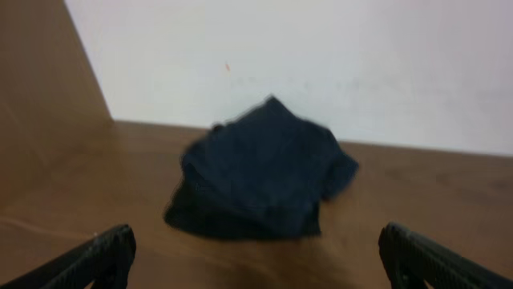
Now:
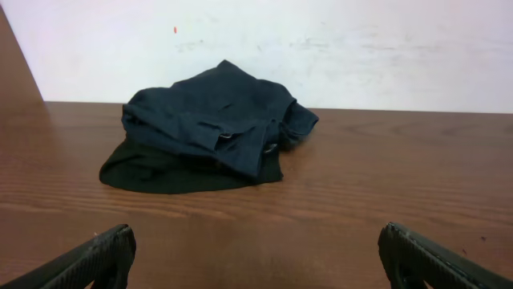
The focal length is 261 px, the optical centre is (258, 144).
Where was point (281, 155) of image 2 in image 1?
[322, 206]
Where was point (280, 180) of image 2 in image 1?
[319, 235]
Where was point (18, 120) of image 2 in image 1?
[95, 142]
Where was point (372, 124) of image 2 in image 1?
[416, 169]
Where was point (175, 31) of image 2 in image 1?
[227, 68]
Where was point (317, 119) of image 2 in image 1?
[358, 169]
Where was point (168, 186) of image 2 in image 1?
[219, 234]
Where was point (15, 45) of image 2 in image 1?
[92, 77]
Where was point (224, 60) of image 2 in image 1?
[272, 96]
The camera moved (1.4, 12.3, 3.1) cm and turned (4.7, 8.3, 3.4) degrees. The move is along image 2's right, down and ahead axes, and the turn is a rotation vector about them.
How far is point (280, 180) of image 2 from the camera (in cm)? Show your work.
Match in image 1: (319, 235)
Lens distortion: small
Corrected for the turn = (319, 235) rotated by (-4.7, -8.3, -3.4) degrees = (287, 254)
Parallax in y = 254 - 180 = 74 px
Pixels from centre = 254 - 144 = 110 px
Depth = (focal length × move down - pixels from centre × move ahead) / parallax = (261 × 12.3 - 110 × 3.1) / 74 = (3210.3 - 341) / 74 = 2869.3 / 74 = 38.8 cm
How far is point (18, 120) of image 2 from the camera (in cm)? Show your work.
Match in image 1: (95, 142)
Lens distortion: small
Corrected for the turn = (95, 142) rotated by (-4.7, -8.3, -3.4) degrees = (37, 176)
Parallax in y = 176 - 120 = 56 px
Pixels from centre = 176 - 144 = 32 px
Depth = (focal length × move down - pixels from centre × move ahead) / parallax = (261 × 12.3 - 32 × 3.1) / 56 = (3210.3 - 99.2) / 56 = 3111.1 / 56 = 55.6 cm
